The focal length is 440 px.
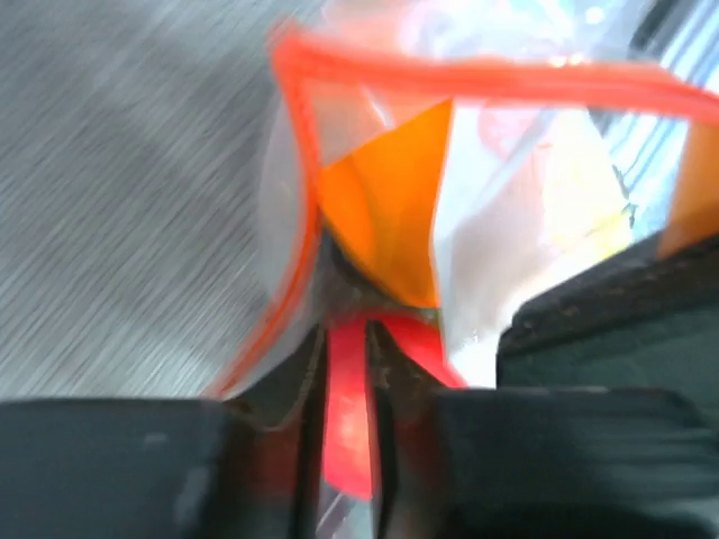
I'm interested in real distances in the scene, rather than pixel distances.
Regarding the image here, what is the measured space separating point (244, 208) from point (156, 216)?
0.035 m

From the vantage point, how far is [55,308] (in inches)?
6.29

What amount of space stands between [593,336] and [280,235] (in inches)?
6.42

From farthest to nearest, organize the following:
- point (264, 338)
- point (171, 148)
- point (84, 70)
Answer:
point (264, 338), point (171, 148), point (84, 70)

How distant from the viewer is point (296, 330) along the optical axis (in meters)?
0.215

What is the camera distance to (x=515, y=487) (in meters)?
0.033

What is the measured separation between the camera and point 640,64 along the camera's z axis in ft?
1.073

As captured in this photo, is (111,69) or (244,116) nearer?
(111,69)

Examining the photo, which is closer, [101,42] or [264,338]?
[101,42]

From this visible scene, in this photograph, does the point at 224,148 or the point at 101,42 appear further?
the point at 224,148

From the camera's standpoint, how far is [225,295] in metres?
0.194

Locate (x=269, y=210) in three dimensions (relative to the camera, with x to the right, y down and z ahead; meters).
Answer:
(-0.040, -0.027, 0.195)

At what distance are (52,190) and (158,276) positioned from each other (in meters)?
0.047

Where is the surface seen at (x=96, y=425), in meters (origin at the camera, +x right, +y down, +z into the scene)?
(-0.021, 0.012, 0.034)

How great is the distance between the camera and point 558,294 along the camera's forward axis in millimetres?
68

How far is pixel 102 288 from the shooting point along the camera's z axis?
167 mm

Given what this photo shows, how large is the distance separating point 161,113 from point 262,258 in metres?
0.071

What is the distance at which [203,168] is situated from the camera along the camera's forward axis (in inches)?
6.93

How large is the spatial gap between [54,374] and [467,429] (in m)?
0.182

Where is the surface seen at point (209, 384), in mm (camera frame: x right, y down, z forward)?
(-69, 51, 200)

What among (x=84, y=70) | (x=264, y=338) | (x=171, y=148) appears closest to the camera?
(x=84, y=70)

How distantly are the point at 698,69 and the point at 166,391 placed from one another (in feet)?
1.547

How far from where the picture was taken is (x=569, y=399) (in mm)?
35
